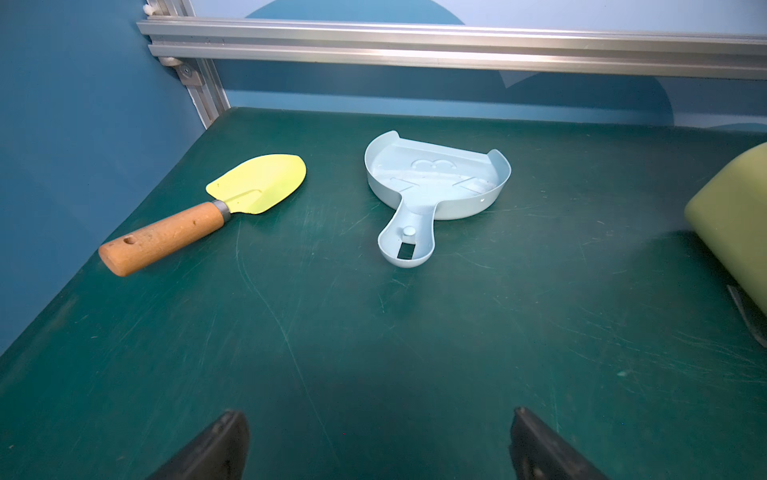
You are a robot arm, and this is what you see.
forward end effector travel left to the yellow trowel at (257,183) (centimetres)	20.8
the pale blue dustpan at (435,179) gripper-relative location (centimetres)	right: 5.8, up: 2.1, forward: 22.1
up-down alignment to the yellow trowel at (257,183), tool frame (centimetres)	up: 2.0
